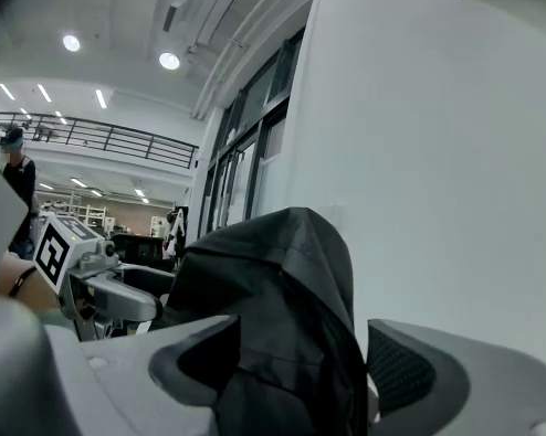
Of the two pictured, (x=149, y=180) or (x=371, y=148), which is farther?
(x=149, y=180)

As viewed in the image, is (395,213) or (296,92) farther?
(296,92)

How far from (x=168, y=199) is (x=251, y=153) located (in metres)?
5.014

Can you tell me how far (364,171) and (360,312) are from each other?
21.12 inches

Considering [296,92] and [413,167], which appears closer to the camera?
[413,167]

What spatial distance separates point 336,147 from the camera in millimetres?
725

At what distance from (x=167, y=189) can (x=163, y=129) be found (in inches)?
72.63

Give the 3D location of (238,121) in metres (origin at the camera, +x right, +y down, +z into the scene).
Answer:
(-0.856, -2.274, 3.757)

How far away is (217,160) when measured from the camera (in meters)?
3.556

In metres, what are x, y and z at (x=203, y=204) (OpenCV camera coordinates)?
(-1.702, -0.344, 4.066)

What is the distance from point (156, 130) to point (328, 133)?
5.637 metres

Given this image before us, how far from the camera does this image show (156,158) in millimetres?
4386

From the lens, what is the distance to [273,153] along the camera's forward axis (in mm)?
1995

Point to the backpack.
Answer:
(272, 322)

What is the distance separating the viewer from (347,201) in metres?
0.628

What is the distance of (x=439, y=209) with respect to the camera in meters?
0.350

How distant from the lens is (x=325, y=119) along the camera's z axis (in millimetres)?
819

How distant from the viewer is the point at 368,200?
55.4 centimetres
